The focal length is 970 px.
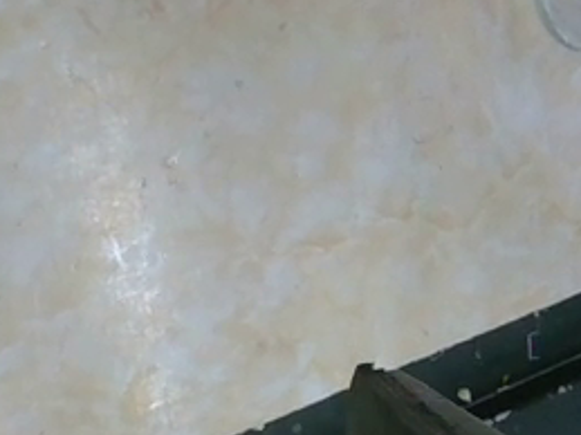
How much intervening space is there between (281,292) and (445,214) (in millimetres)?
85

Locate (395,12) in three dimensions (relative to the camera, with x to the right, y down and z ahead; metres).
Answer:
(0.039, -0.081, 0.403)

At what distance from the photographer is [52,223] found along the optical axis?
1.088 feet

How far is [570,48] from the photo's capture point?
45.7cm

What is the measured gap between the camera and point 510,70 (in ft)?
1.441

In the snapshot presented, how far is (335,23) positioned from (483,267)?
5.16 inches

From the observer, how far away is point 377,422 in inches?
5.31

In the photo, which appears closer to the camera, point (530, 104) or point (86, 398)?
point (86, 398)

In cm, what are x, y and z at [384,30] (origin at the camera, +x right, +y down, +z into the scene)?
(3.5, -7.4, 40.1)

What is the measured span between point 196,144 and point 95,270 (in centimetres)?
6.0

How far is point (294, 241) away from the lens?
38.9 centimetres

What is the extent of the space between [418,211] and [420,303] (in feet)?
0.130

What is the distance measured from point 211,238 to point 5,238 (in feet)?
0.266

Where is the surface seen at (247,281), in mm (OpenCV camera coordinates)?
(-18, 25, 379)

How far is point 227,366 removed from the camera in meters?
0.378

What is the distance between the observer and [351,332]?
1.345ft

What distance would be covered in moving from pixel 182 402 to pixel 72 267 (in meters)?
0.072

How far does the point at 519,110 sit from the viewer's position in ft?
1.462

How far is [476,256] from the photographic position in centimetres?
44.2

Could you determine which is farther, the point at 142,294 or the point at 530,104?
the point at 530,104
